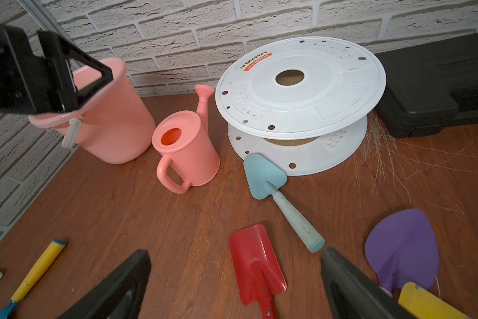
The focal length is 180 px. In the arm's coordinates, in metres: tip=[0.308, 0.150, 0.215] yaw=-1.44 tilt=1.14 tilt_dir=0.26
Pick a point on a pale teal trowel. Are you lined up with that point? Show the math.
Pale teal trowel: at (264, 176)
Spot straight below the gripper: (274, 289)
Error right in the picture ≈ 0.001 m
Error up in the picture ≈ 0.165 m
Picture right, in the arm's axes = (cos(yaw), sin(yaw)) = (cos(-1.44), sin(-1.44)) = (0.130, -0.991)
Picture up, in the arm's axes = (-sin(yaw), cos(yaw)) = (0.991, 0.130)
Move = error right * picture right + error up * picture up = 0.001 * (0.130, -0.991) + 0.165 * (0.991, 0.130) = (0.164, 0.020) m
New position = tip + move = (0.308, 0.150) + (0.164, 0.020) = (0.472, 0.170) m
Length of the move = sqrt(0.164^2 + 0.020^2) = 0.165 m
Lined up (within 0.02 m)? 0.165 >= 0.02, so no
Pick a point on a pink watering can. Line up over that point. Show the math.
Pink watering can: at (187, 149)
Spot straight below the gripper: (274, 289)
Error right in the picture ≈ -0.117 m
Error up in the picture ≈ 0.179 m
Picture right, in the arm's axes = (cos(yaw), sin(yaw)) = (cos(-1.44), sin(-1.44)) = (0.130, -0.991)
Picture up, in the arm's axes = (-sin(yaw), cos(yaw)) = (0.991, 0.130)
Move = error right * picture right + error up * picture up = -0.117 * (0.130, -0.991) + 0.179 * (0.991, 0.130) = (0.162, 0.139) m
New position = tip + move = (0.308, 0.150) + (0.162, 0.139) = (0.470, 0.289) m
Length of the move = sqrt(0.162^2 + 0.139^2) = 0.213 m
Lined up already (within 0.02 m)? 0.213 >= 0.02, so no
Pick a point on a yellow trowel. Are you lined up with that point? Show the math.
Yellow trowel: at (428, 304)
Spot straight below the gripper: (274, 289)
Error right in the picture ≈ 0.169 m
Error up in the picture ≈ -0.014 m
Picture right, in the arm's axes = (cos(yaw), sin(yaw)) = (cos(-1.44), sin(-1.44)) = (0.130, -0.991)
Picture up, in the arm's axes = (-sin(yaw), cos(yaw)) = (0.991, 0.130)
Move = error right * picture right + error up * picture up = 0.169 * (0.130, -0.991) + (-0.014) * (0.991, 0.130) = (0.008, -0.169) m
New position = tip + move = (0.308, 0.150) + (0.008, -0.169) = (0.316, -0.019) m
Length of the move = sqrt(0.008^2 + (-0.169)^2) = 0.169 m
Lined up (within 0.02 m)? 0.169 >= 0.02, so no
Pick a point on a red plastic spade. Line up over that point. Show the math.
Red plastic spade: at (255, 265)
Spot straight below the gripper: (274, 289)
Error right in the picture ≈ -0.025 m
Error up in the picture ≈ 0.027 m
Picture right, in the arm's axes = (cos(yaw), sin(yaw)) = (cos(-1.44), sin(-1.44)) = (0.130, -0.991)
Picture up, in the arm's axes = (-sin(yaw), cos(yaw)) = (0.991, 0.130)
Move = error right * picture right + error up * picture up = -0.025 * (0.130, -0.991) + 0.027 * (0.991, 0.130) = (0.024, 0.028) m
New position = tip + move = (0.308, 0.150) + (0.024, 0.028) = (0.332, 0.178) m
Length of the move = sqrt(0.024^2 + 0.028^2) = 0.037 m
Lined up already (within 0.02 m)? 0.037 >= 0.02, so no
